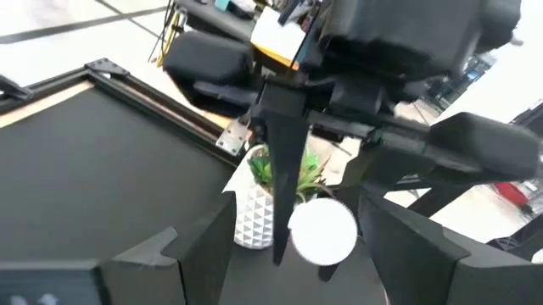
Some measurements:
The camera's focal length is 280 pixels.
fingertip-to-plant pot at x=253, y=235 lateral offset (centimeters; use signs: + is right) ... -4.3
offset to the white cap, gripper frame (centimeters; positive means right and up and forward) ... (1.0, -0.7, -0.2)
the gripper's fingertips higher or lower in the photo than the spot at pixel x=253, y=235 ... higher
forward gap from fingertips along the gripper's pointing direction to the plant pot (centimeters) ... 26.2
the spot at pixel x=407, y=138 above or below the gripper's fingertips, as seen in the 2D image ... above
